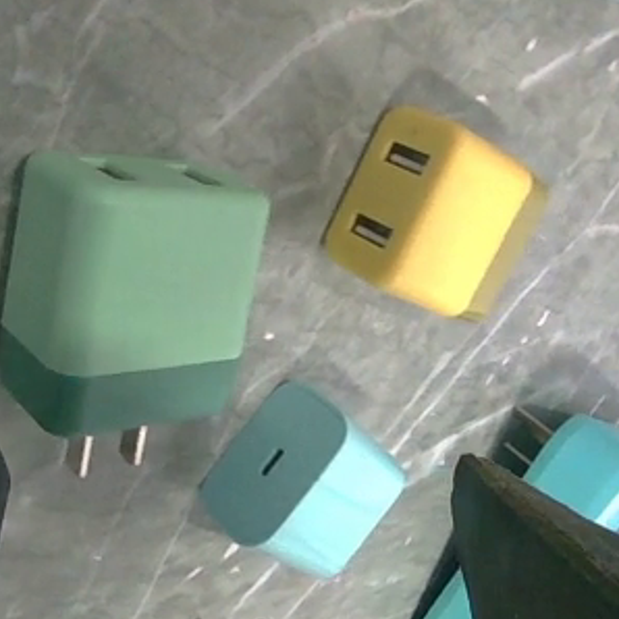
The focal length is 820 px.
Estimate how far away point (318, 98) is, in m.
0.176
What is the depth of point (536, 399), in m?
0.328
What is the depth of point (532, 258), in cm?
27.0
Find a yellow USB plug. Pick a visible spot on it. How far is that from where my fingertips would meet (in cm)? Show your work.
Where the fingertips would meet: at (266, 478), depth ≈ 14.9 cm
Yellow USB plug: at (439, 212), depth ≈ 18.0 cm
Forward = object depth - fingertip depth = 18.0 - 14.9 = 3.1 cm
Right of the fingertips ≈ 3.8 cm
Down from the fingertips ≈ -5.5 cm
Total distance = √(forward² + right² + down²) = √(3.1² + 3.8² + (-5.5)²) = 7.4 cm
